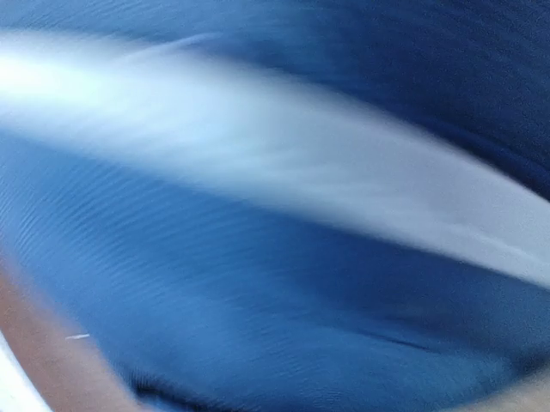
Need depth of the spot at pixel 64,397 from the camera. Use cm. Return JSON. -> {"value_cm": 17.5}
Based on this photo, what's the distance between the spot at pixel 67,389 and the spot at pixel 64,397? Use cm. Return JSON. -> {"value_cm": 1.6}
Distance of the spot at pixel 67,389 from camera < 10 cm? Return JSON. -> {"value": false}
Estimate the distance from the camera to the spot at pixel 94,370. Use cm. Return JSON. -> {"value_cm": 17.3}
